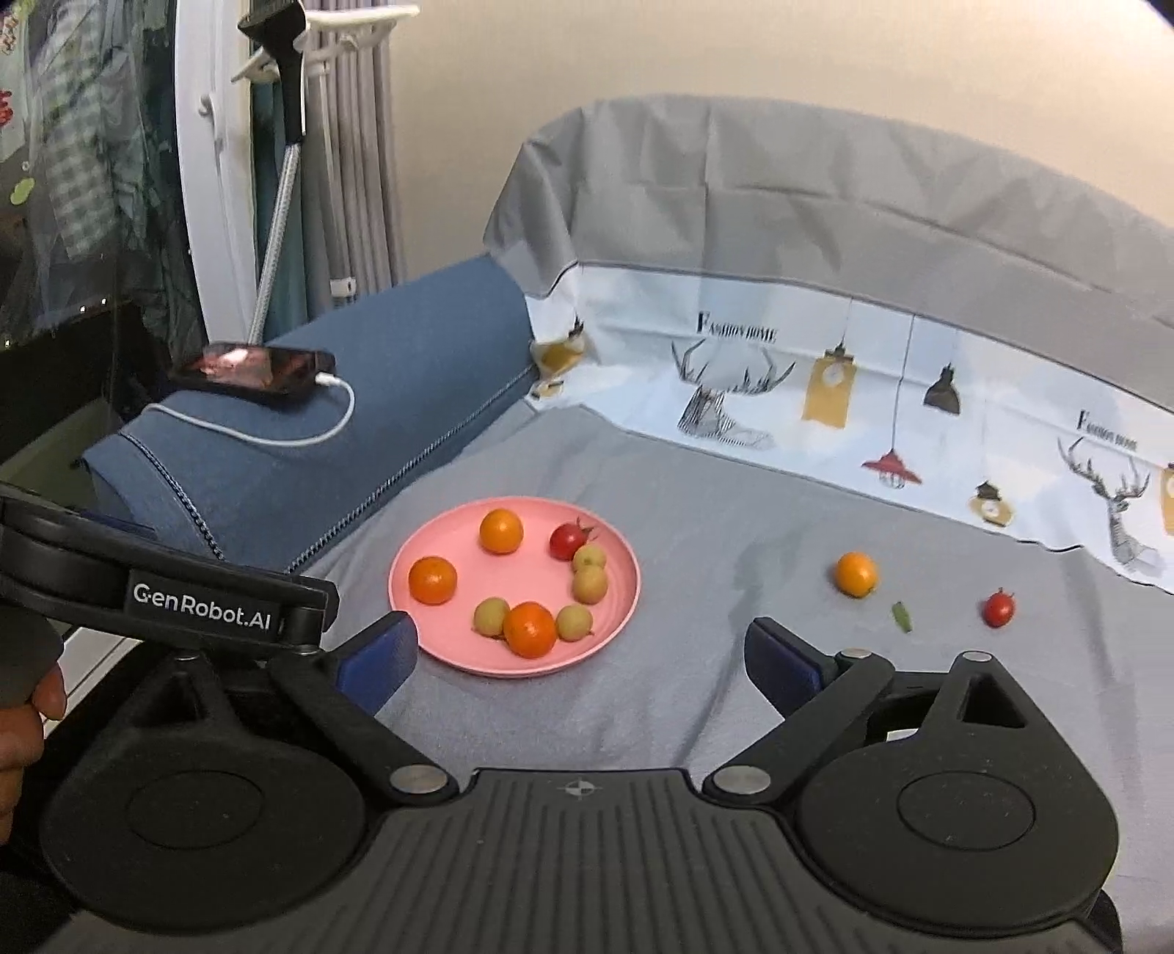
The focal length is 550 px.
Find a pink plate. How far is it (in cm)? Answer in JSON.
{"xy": [527, 574], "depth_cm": 46.4}
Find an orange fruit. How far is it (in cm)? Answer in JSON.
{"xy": [430, 577], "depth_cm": 41.9}
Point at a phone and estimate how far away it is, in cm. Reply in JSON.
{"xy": [254, 372], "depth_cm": 40.3}
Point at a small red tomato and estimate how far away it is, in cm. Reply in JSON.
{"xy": [1000, 604], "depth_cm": 39.5}
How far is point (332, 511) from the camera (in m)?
0.441
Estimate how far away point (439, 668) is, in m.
0.376
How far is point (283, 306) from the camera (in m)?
0.851
